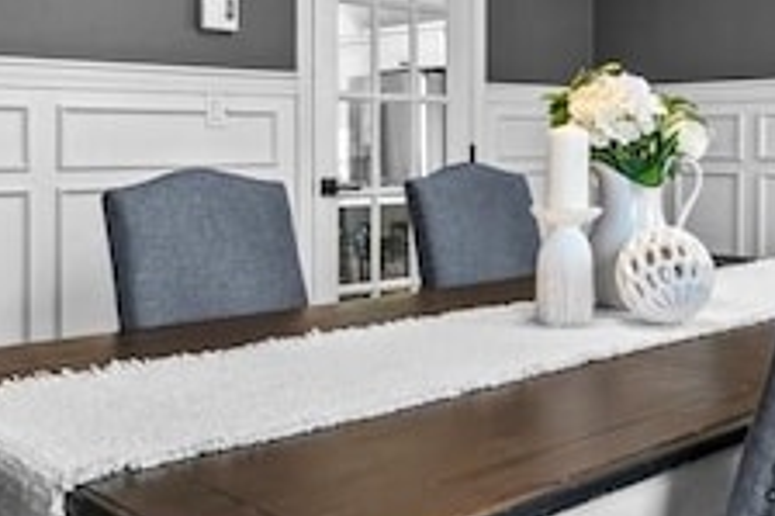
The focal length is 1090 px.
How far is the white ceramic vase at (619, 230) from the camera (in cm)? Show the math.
Edges: (623, 175), (619, 310)
Actual size: about 26.3 cm
Apparent size = sqrt((623 - 619)^2 + (310 - 175)^2) = 135 px
Distance from the camera = focal length * actual size / apparent size = 1090 * 26.3 / 135 = 212.3 cm
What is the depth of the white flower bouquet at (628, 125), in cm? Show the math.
Edges: (557, 89), (698, 163)
Actual size: about 30.0 cm
Apparent size = sqrt((698 - 557)^2 + (163 - 89)^2) = 159 px
Distance from the camera = focal length * actual size / apparent size = 1090 * 30.0 / 159 = 205.7 cm
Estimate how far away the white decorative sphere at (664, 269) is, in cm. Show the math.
Edges: (613, 274), (716, 274)
Actual size: about 19.0 cm
Apparent size = 716 - 613 = 103 px
Distance from the camera = focal length * actual size / apparent size = 1090 * 19.0 / 103 = 201.1 cm
